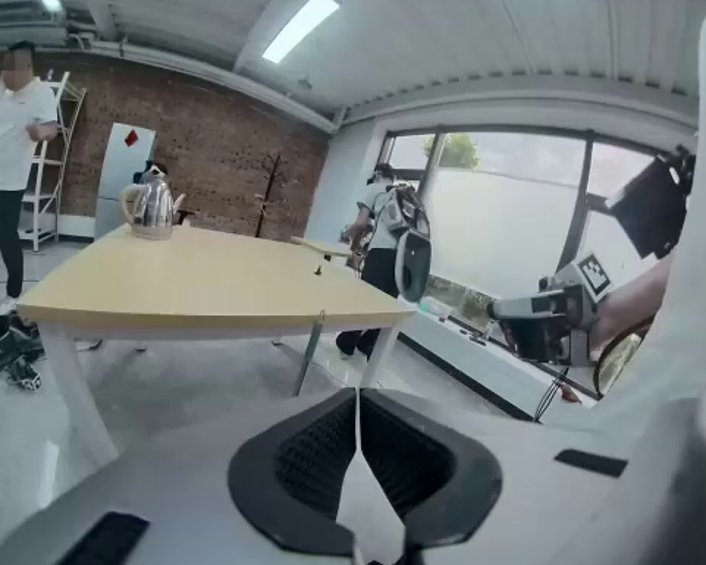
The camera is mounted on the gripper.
Is the spot at pixel column 454, row 104 out past 4 feet from the camera? (yes/no) Yes.
What's the distance from my viewpoint to the spot at pixel column 363, row 147 in feet? Roughly is fine. Just the number. 8
What's the depth of the spot at pixel column 414, row 185 in this frame in feet? Roughly is fine. Just the number. 7
How far is the spot at pixel column 217, row 134 from where the picture was taken in feet? Roughly is fine. Just the number. 6
What's the camera depth reading for the spot at pixel column 445, row 345 in feet? Roughly is fine. Just the number. 5
